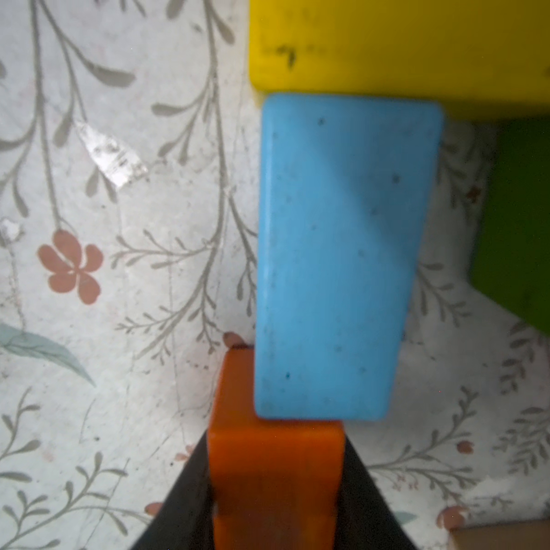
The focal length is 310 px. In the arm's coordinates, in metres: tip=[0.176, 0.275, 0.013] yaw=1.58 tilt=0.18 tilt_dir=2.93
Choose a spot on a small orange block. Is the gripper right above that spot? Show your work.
Small orange block: at (274, 461)
Where the gripper would land: (279, 445)
Error right in the picture: about -0.003 m
Error up in the picture: about 0.020 m (as if seen from straight overhead; perspective puts the point's pixel below the landing spot)
Picture right, in the arm's axes = (cos(yaw), sin(yaw)) = (cos(1.58), sin(1.58)) = (-0.009, 1.000)
Picture up, in the arm's axes = (-sin(yaw), cos(yaw)) = (-1.000, -0.009)
Move = error right * picture right + error up * picture up = -0.003 * (-0.009, 1.000) + 0.020 * (-1.000, -0.009) = (-0.020, -0.003) m
Goal = tip + move = (0.176, 0.275) + (-0.020, -0.003) = (0.156, 0.272) m
Length of the move = sqrt((-0.020)^2 + (-0.003)^2) = 0.02022 m
Lined up (within 0.02 m)? 0.02022 >= 0.02, so no
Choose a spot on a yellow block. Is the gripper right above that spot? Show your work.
Yellow block: at (509, 48)
Where the gripper would land: (279, 445)
Error right in the picture: about 0.032 m
Error up in the picture: about 0.093 m
Picture right, in the arm's axes = (cos(yaw), sin(yaw)) = (cos(1.58), sin(1.58)) = (-0.009, 1.000)
Picture up, in the arm's axes = (-sin(yaw), cos(yaw)) = (-1.000, -0.009)
Move = error right * picture right + error up * picture up = 0.032 * (-0.009, 1.000) + 0.093 * (-1.000, -0.009) = (-0.093, 0.031) m
Goal = tip + move = (0.176, 0.275) + (-0.093, 0.031) = (0.083, 0.306) m
Length of the move = sqrt((-0.093)^2 + 0.031^2) = 0.098 m
Lined up (within 0.02 m)? 0.098 >= 0.02, so no
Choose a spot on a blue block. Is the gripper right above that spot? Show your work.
Blue block: at (353, 287)
Where the gripper would land: (279, 445)
Error right in the picture: about 0.012 m
Error up in the picture: about 0.057 m
Picture right, in the arm's axes = (cos(yaw), sin(yaw)) = (cos(1.58), sin(1.58)) = (-0.009, 1.000)
Picture up, in the arm's axes = (-sin(yaw), cos(yaw)) = (-1.000, -0.009)
Move = error right * picture right + error up * picture up = 0.012 * (-0.009, 1.000) + 0.057 * (-1.000, -0.009) = (-0.057, 0.011) m
Goal = tip + move = (0.176, 0.275) + (-0.057, 0.011) = (0.119, 0.286) m
Length of the move = sqrt((-0.057)^2 + 0.011^2) = 0.058 m
Lined up (within 0.02 m)? 0.058 >= 0.02, so no
